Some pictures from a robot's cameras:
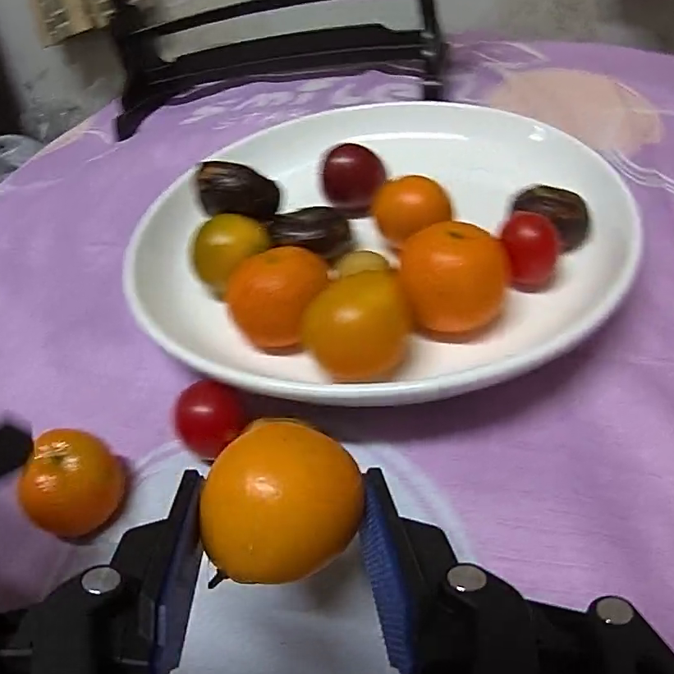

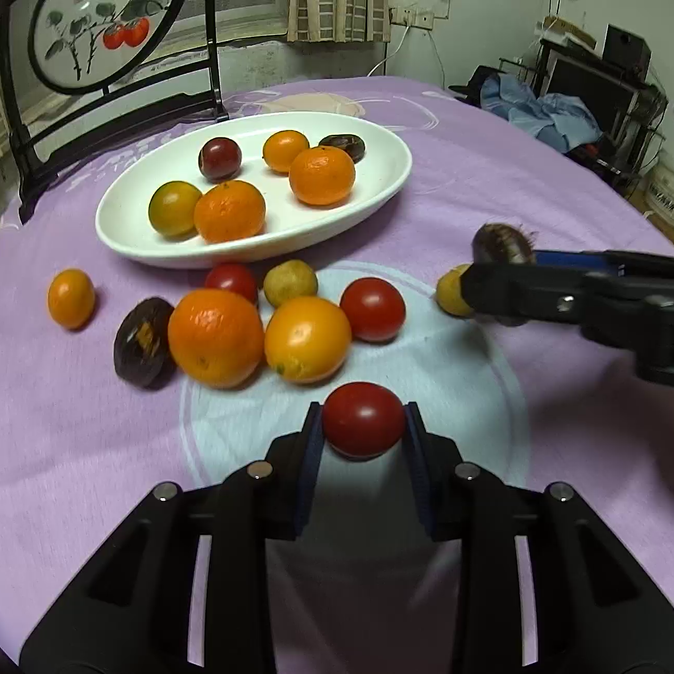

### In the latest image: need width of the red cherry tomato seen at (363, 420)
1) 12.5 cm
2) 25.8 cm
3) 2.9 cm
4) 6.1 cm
3

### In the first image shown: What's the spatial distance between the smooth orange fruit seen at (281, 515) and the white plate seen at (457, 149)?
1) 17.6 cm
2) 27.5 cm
2

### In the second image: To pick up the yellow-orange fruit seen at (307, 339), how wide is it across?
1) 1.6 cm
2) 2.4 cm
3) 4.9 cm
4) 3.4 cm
4

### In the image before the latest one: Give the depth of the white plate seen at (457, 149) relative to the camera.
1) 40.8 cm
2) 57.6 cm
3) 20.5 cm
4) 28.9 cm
4

